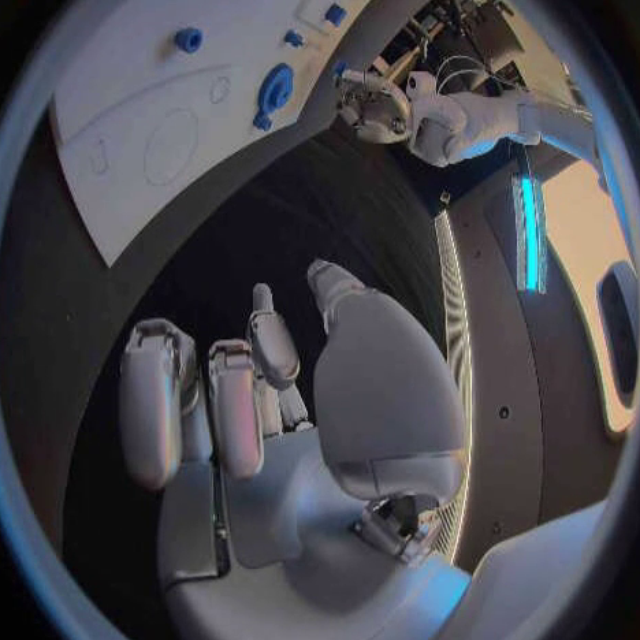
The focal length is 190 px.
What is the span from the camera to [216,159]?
0.584 feet

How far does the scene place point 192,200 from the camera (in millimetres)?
196

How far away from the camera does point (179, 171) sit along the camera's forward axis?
0.433 ft

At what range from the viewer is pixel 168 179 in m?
0.124

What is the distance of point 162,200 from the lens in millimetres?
132

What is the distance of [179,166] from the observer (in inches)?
5.01

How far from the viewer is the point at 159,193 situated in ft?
0.401

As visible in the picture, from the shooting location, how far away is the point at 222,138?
0.526 feet
